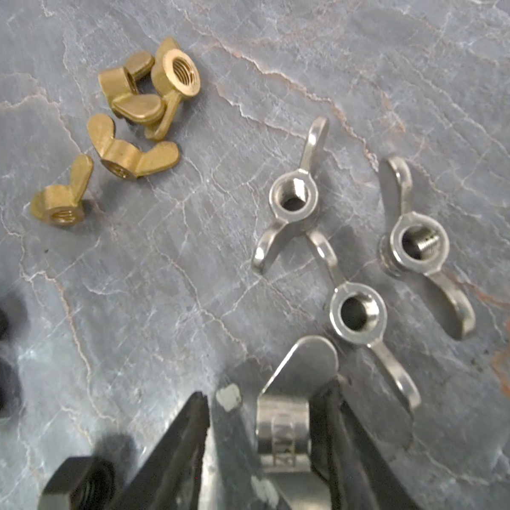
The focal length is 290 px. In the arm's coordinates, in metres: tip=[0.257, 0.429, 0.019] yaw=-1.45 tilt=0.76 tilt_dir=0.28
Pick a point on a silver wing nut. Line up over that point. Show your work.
Silver wing nut: pixel (280, 429)
Where the gripper would land: (259, 412)
Offset right in the image ≈ 0.008 m
Offset up in the image ≈ -0.001 m
Image right, in the arm's axes = (cos(yaw), sin(yaw)) = (cos(-1.45), sin(-1.45)) = (0.121, -0.993)
Image up, in the arm's axes = (-sin(yaw), cos(yaw)) = (0.993, 0.121)
Move = offset right × image right + offset up × image up = 0.008 × (0.121, -0.993) + (-0.001) × (0.993, 0.121) = (0.000, -0.008) m
Goal = tip + move = (0.257, 0.429) + (0.000, -0.008) = (0.257, 0.421) m
Length of the move = √(0.000² + (-0.008)²) = 0.008 m
Lined up before the move (within 0.02 m)? 0.008 < 0.02, so yes
